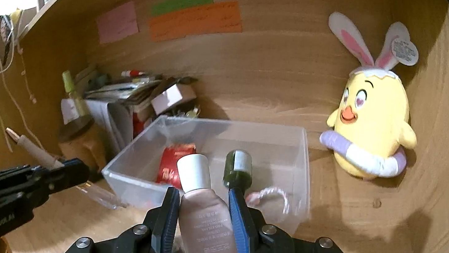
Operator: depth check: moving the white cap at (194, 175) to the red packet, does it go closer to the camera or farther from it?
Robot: Farther.
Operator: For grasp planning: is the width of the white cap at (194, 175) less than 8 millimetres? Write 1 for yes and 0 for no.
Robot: 0
